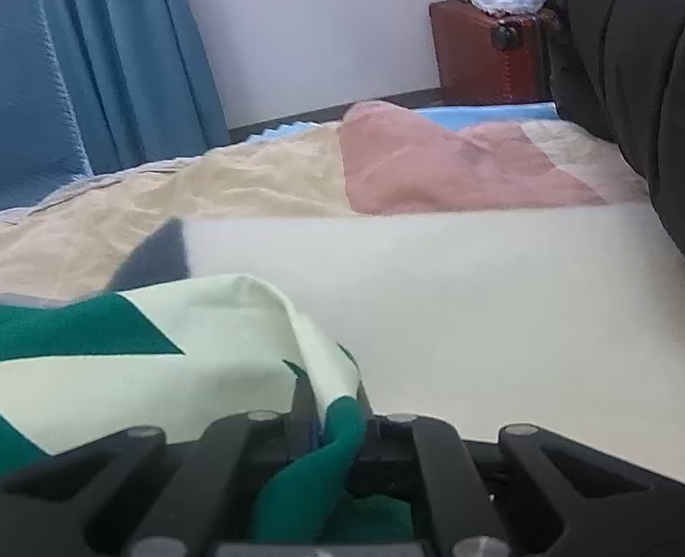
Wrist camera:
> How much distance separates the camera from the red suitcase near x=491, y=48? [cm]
164 cm.
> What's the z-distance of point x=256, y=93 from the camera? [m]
2.10 m.
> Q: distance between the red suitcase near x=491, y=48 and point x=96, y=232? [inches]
61 in.
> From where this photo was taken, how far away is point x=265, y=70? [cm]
206 cm.
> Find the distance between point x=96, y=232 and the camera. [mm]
434 mm.
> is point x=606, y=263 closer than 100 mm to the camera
No.
